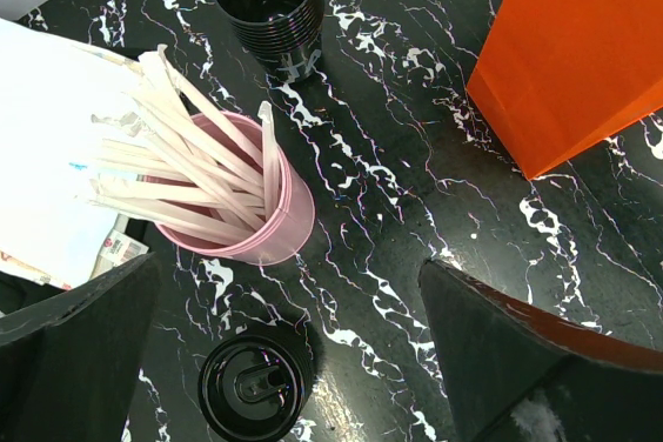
the dark round lid width, estimated: 8.7 centimetres
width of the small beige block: Not in view
